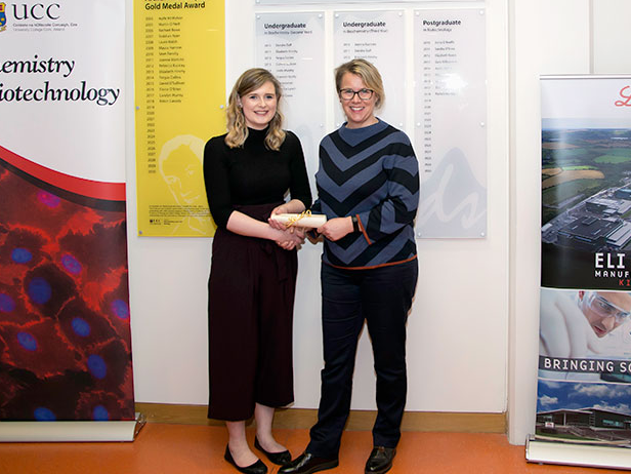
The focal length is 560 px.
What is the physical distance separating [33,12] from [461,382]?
9.03 ft

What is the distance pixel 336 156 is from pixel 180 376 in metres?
1.45

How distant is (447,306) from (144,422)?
1676 millimetres

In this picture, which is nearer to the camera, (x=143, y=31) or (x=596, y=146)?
(x=596, y=146)

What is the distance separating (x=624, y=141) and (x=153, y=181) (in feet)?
7.30

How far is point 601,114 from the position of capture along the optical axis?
2.38m

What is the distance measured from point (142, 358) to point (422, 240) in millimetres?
1569

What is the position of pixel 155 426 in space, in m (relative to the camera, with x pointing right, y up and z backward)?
(-0.83, -0.98, -2.97)

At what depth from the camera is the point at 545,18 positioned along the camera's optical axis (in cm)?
251

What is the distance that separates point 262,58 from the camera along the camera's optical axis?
109 inches

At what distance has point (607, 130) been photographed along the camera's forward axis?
2385 millimetres

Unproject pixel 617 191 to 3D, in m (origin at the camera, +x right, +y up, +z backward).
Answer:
(1.32, 0.20, -2.39)

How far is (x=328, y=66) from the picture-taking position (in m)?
2.74

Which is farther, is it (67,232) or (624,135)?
(67,232)

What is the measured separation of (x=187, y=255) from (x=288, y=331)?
725mm

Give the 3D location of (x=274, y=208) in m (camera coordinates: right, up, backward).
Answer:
(-0.18, 0.12, -2.45)

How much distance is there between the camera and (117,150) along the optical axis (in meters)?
2.79

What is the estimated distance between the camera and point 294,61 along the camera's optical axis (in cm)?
276

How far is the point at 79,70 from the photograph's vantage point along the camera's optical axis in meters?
2.78

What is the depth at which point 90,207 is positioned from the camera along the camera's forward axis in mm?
2803

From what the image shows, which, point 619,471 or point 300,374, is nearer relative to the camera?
point 619,471
